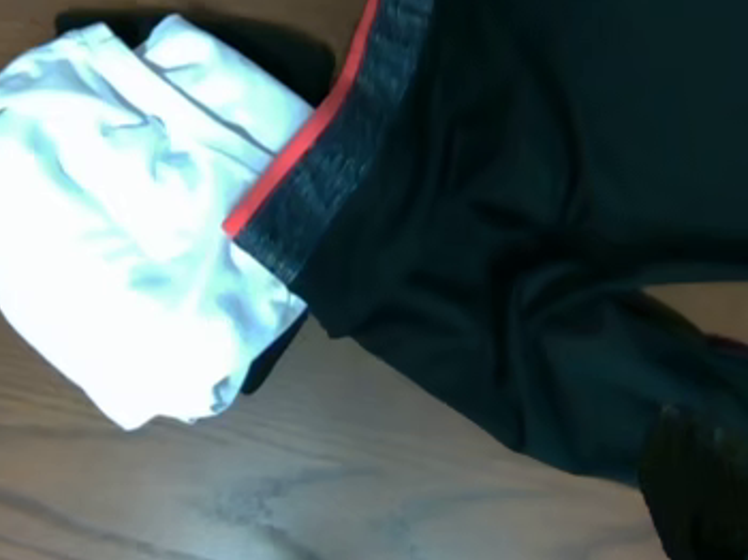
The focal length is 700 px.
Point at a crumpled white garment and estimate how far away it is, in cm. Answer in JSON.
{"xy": [127, 274], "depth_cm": 37.7}
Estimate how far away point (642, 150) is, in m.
0.451
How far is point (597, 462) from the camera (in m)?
0.421
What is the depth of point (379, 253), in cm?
42.2
